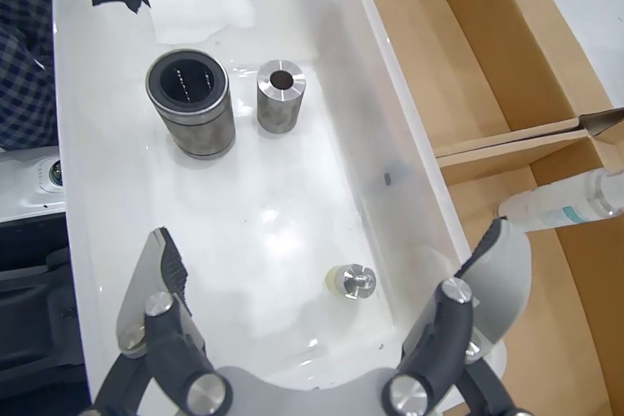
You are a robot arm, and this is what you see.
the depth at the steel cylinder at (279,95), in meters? 0.206 m
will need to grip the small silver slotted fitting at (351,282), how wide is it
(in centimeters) 2.5 cm
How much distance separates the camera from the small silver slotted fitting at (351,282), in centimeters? 19.2 cm
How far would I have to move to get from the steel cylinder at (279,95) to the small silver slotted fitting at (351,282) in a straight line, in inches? 5.9 in
